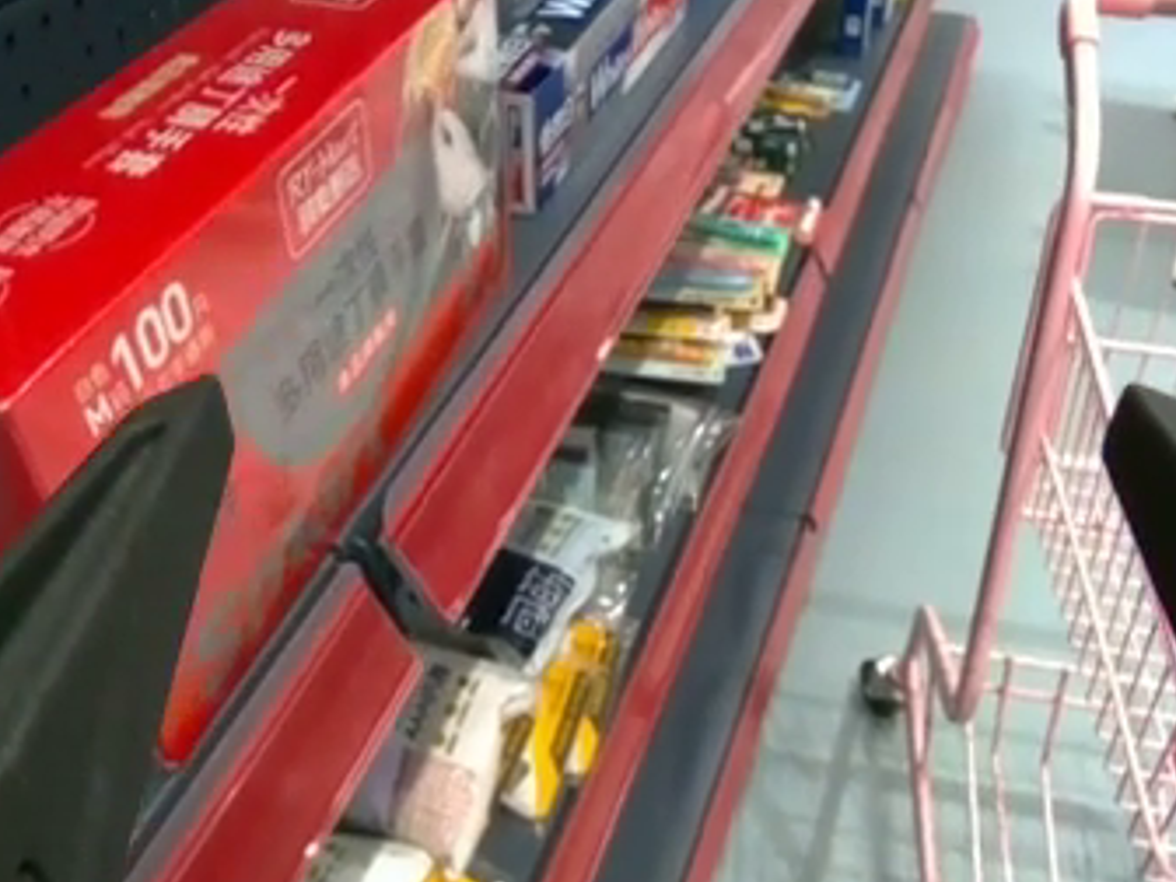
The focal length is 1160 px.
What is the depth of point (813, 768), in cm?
129.0
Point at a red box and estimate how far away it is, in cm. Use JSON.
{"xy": [236, 225], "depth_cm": 25.8}
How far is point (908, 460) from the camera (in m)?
1.616
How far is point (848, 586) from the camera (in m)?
1.464
